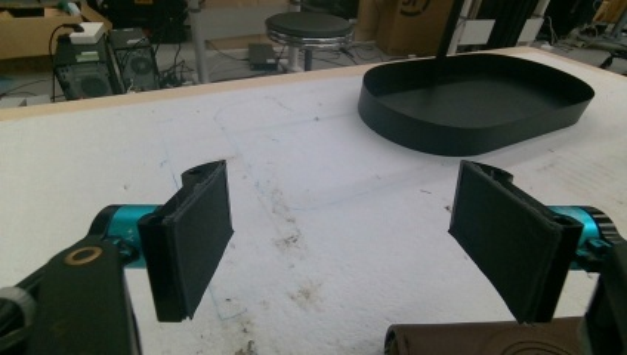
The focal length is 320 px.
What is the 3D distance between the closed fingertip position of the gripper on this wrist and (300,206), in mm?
115

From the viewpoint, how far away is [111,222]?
0.07 m

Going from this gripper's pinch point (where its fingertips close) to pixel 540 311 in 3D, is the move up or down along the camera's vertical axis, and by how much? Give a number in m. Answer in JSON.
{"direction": "down", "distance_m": 0.023}

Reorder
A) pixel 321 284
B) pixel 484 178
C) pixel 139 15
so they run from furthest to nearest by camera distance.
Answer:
pixel 139 15 → pixel 321 284 → pixel 484 178

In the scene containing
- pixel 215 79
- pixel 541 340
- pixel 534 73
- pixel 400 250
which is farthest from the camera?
pixel 215 79

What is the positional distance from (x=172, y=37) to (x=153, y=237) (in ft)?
8.81

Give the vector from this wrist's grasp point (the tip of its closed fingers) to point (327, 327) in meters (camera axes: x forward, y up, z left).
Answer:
(0.047, -0.068, 0.003)

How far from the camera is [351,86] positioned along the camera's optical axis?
1.315 feet

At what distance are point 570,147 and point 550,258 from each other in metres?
0.33

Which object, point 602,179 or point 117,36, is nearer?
point 602,179

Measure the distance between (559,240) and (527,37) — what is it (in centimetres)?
261.5

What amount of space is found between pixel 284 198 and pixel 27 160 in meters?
0.20

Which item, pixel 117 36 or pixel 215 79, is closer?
pixel 117 36

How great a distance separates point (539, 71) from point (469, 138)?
0.25 m

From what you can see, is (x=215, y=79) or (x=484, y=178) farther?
(x=215, y=79)

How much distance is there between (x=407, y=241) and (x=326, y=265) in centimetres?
5.7

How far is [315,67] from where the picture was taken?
87.95 inches

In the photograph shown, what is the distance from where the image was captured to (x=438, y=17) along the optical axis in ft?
8.04

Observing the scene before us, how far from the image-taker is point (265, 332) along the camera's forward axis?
0.16 metres

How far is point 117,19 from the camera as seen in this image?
226.3 cm

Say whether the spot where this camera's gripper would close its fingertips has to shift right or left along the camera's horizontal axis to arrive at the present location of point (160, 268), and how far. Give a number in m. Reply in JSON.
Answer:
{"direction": "left", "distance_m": 0.043}

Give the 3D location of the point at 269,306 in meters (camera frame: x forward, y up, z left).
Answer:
(0.166, -0.067, 0.023)

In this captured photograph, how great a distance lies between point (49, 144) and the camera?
0.864 ft

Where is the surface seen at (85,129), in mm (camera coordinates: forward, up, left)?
(285, 43, 205)

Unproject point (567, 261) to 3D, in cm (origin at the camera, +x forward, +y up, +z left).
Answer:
(6.7, -1.8, -5.4)

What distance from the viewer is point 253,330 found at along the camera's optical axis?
0.16m

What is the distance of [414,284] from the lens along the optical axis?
0.18 meters
